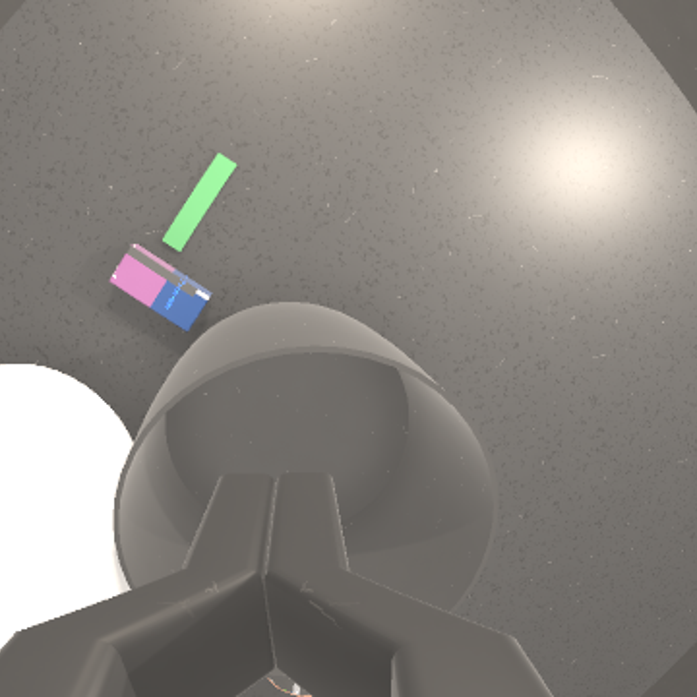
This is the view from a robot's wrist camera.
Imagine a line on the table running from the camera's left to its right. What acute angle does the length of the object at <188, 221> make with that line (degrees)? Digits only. 55
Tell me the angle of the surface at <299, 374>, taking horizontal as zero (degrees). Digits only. 0
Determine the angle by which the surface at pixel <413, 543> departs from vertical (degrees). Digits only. 1
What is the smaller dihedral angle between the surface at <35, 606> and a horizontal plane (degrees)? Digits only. 85
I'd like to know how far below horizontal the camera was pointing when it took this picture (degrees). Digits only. 74
